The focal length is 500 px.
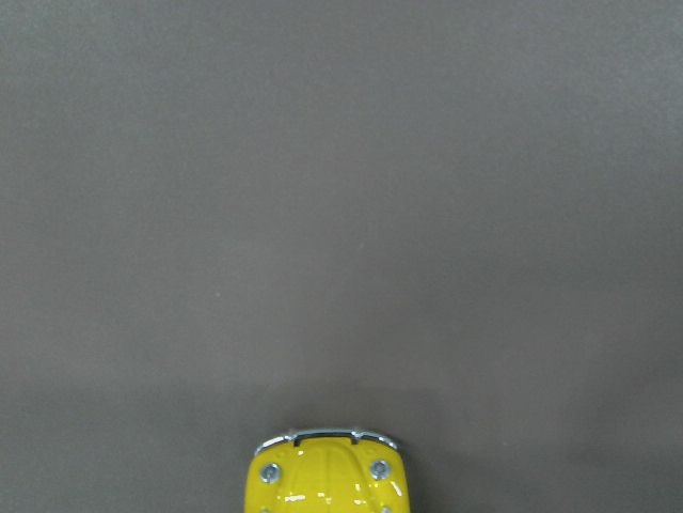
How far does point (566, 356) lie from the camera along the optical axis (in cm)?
16.2

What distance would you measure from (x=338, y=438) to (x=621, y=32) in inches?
6.02

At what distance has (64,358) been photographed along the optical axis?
159 millimetres

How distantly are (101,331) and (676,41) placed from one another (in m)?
0.201

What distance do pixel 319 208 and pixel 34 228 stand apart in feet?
0.292

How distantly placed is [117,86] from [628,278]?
17.1cm

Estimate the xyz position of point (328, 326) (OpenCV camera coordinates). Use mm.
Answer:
(-4, 22, 159)

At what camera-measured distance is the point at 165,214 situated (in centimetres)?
15.4

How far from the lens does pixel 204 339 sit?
0.159 metres

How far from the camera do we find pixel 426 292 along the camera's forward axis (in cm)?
15.9

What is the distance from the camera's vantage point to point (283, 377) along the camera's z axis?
161 mm

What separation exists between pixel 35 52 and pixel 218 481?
146mm

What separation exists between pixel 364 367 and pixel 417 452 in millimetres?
34

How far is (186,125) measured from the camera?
15.2cm

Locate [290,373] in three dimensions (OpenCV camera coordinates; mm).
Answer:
(-16, 37, 161)

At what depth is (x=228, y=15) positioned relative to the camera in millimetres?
148

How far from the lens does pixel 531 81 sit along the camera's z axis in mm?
152

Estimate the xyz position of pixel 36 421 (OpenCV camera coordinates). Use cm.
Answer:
(-9.9, 5.3, 16.1)
